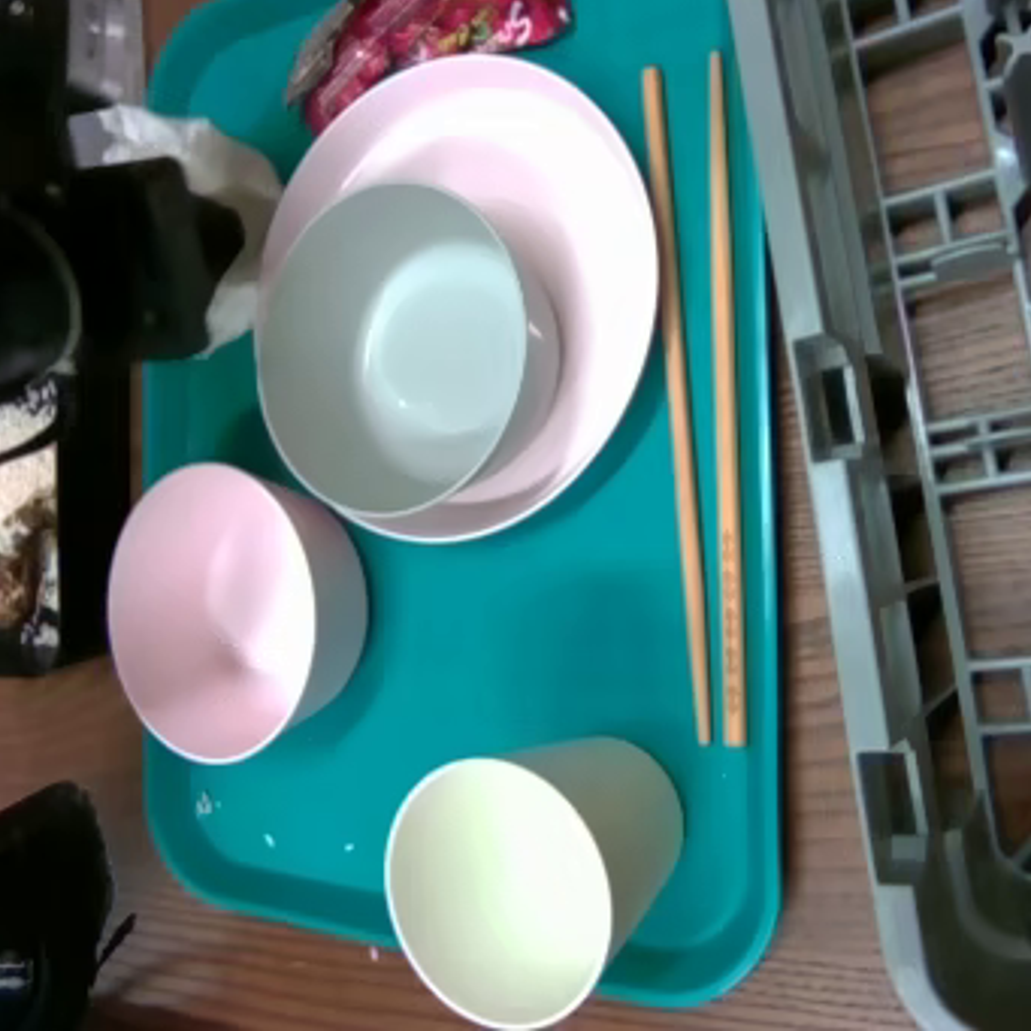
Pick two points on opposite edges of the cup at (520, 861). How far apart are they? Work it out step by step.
Physical span ≈ 7.4 cm
Edge pixels: (416, 789), (627, 935)
Apparent span = √((627 − 416)² + (935 − 789)²) = 257 px
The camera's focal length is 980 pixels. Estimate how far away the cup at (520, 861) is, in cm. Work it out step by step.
Depth = focal length × physical span / apparent span = 980 × 7.4 / 257 = 28.2 cm
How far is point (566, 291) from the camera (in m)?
0.362
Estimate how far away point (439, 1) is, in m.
0.369
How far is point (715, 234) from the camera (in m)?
0.338
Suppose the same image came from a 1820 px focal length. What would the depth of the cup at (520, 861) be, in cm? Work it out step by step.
Depth = focal length × physical span / apparent span = 1820 × 7.4 / 257 = 52.4 cm
